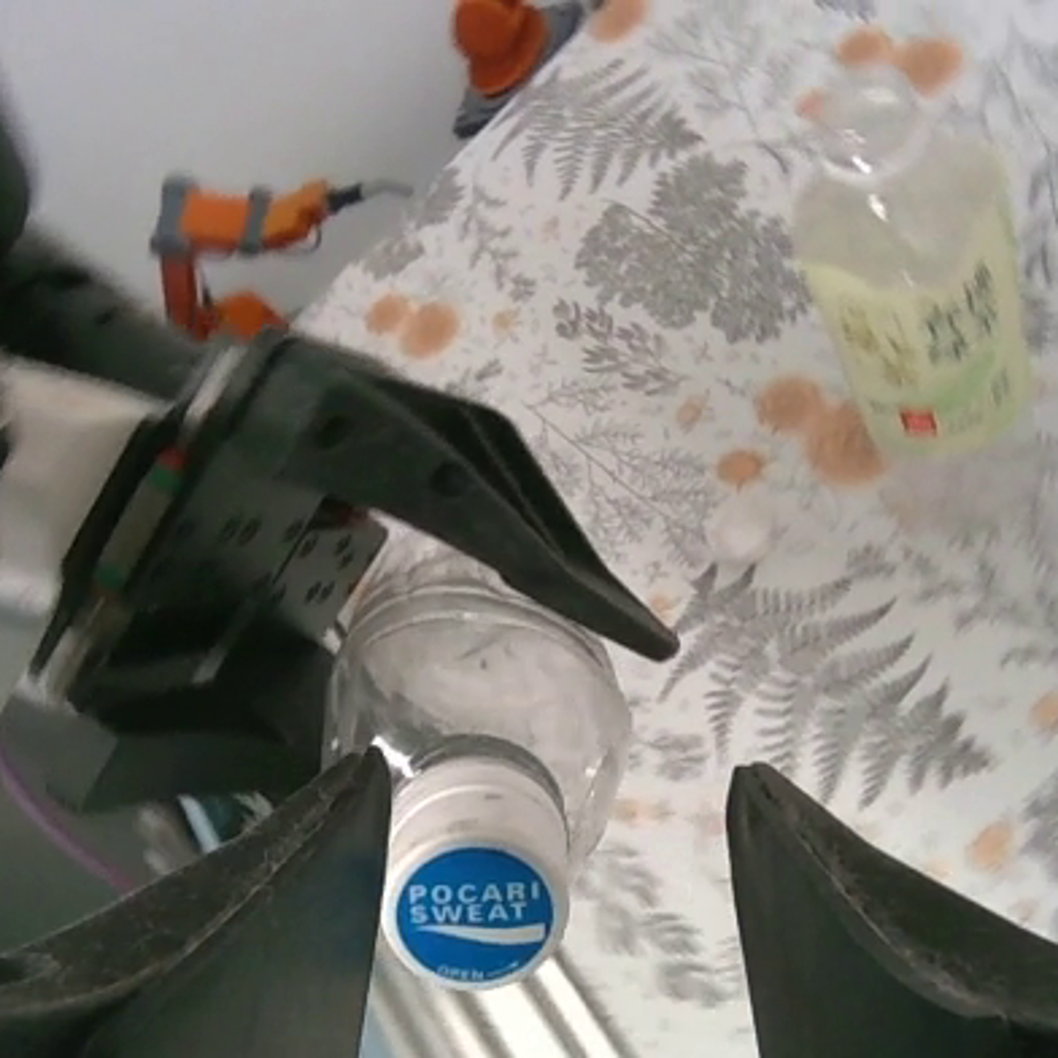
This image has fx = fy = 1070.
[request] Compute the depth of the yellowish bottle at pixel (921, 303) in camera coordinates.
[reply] 31.6 cm.
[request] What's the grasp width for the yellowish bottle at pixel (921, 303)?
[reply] 6.3 cm.
